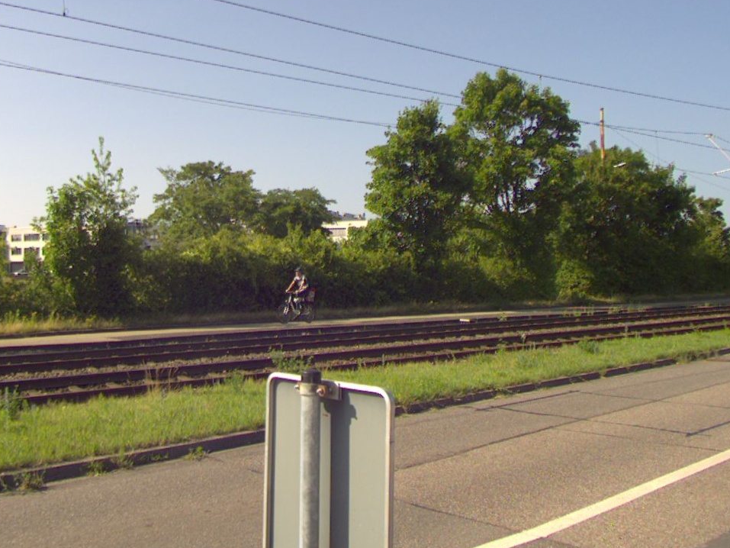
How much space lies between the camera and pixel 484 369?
477 inches

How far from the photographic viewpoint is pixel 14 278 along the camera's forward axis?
22.2m

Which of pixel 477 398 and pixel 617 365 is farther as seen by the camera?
pixel 617 365

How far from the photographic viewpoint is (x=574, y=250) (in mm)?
50263

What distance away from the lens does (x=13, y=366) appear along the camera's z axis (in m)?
12.5

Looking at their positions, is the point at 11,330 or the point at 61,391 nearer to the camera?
the point at 61,391

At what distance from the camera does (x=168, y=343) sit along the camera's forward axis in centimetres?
1775

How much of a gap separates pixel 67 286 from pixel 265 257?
8.56 meters

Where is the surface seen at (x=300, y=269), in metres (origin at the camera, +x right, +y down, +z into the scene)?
(-2.27, -0.16, 26.22)

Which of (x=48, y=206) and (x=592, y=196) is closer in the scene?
(x=48, y=206)

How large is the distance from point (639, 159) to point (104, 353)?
136ft

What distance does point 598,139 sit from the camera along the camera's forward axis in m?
52.7

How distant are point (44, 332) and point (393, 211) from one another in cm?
1760

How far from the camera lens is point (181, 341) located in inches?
711

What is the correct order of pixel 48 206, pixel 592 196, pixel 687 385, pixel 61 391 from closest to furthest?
pixel 61 391
pixel 687 385
pixel 48 206
pixel 592 196

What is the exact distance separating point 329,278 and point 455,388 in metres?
21.2

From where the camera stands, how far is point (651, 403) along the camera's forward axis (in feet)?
33.6

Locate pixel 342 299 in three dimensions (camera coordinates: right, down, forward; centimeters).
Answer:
(-100, 102, 3153)

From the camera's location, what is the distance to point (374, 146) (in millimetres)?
35917

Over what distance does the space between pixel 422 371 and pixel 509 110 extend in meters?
32.8

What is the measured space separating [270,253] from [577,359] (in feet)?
56.4

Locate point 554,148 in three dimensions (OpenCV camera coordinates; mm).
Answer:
(8887, -5856, 39145)

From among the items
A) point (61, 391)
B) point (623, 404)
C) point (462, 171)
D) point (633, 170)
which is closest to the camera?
point (623, 404)
